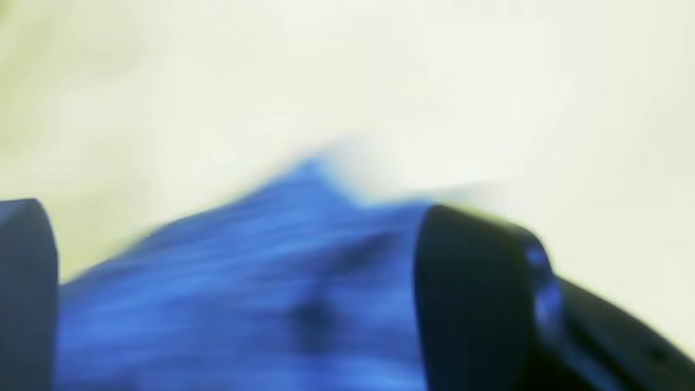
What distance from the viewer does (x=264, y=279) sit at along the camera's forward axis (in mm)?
201

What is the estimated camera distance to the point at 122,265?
0.650 ft

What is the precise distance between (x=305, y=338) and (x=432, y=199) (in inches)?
2.26

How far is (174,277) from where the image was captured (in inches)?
7.80

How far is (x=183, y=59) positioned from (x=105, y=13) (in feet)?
0.099

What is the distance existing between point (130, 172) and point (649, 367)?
173mm

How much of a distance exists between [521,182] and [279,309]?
0.083m

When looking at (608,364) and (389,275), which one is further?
(389,275)

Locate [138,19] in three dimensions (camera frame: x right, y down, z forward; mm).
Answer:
(-68, -56, 223)

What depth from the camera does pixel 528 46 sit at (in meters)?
0.229

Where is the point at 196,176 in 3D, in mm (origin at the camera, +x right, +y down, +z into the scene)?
(-47, -6, 211)

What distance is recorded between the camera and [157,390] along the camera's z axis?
188mm

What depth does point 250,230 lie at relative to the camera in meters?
0.206

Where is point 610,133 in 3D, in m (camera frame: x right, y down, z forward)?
(0.079, -0.018, 0.224)

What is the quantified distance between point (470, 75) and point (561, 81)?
0.028 m

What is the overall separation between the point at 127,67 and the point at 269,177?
0.192 feet

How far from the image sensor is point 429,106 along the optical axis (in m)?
0.221

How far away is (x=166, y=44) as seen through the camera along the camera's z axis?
0.221 m

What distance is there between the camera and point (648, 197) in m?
0.221

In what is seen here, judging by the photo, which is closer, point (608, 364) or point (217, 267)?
point (608, 364)
